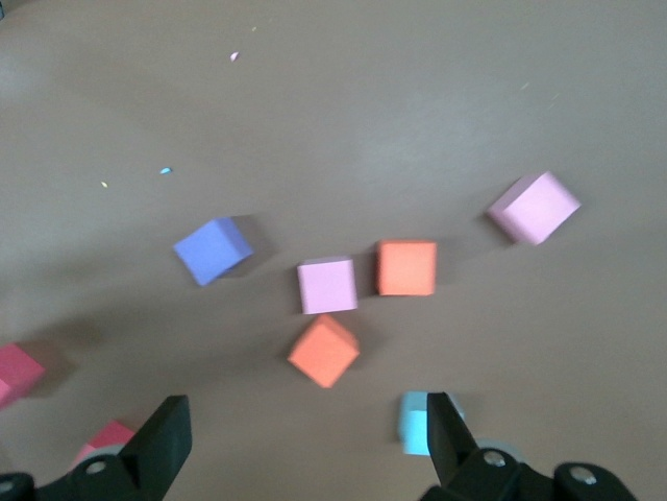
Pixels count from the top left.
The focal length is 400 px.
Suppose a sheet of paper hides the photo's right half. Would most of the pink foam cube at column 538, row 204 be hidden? yes
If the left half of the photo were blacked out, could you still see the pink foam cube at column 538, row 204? yes
